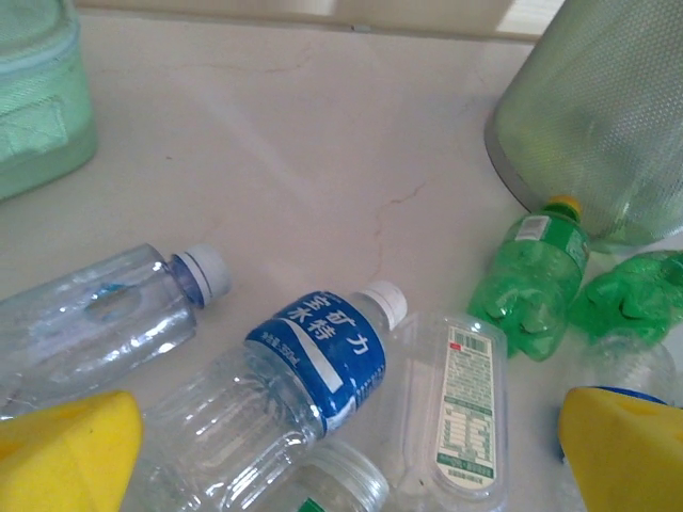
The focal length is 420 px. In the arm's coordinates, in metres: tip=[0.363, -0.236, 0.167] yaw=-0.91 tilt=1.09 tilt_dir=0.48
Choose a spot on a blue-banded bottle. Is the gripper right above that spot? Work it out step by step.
Blue-banded bottle: at (308, 368)
Going straight down, the gripper lands at: (271, 471)
Gap right in the picture ~ 0.011 m
Gap up in the picture ~ 0.041 m
Picture right, in the arm's axes = (cos(yaw), sin(yaw)) = (cos(-0.91), sin(-0.91)) = (0.614, -0.790)
Picture up, in the arm's axes = (-sin(yaw), cos(yaw)) = (0.790, 0.614)
Move = gap right * picture right + gap up * picture up = 0.011 * (0.614, -0.790) + 0.041 * (0.790, 0.614) = (0.039, 0.016) m
Goal = tip + move = (0.363, -0.236) + (0.039, 0.016) = (0.402, -0.220) m
Distance to move = sqrt(0.039**2 + 0.016**2) = 0.042 m
Lined up (within 0.02 m)? 0.042 >= 0.02, so no
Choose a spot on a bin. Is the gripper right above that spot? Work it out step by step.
Bin: at (597, 106)
Going straight down, the gripper lands at: (271, 471)
Gap right in the picture ~ 0.218 m
Gap up in the picture ~ 0.256 m
Picture right, in the arm's axes = (cos(yaw), sin(yaw)) = (cos(-0.91), sin(-0.91)) = (0.614, -0.790)
Picture up, in the arm's axes = (-sin(yaw), cos(yaw)) = (0.790, 0.614)
Move = gap right * picture right + gap up * picture up = 0.218 * (0.614, -0.790) + 0.256 * (0.790, 0.614) = (0.336, -0.015) m
Goal = tip + move = (0.363, -0.236) + (0.336, -0.015) = (0.699, -0.251) m
Distance to move = sqrt(0.336**2 + (-0.015)**2) = 0.336 m
Lined up (within 0.02 m)? 0.336 >= 0.02, so no
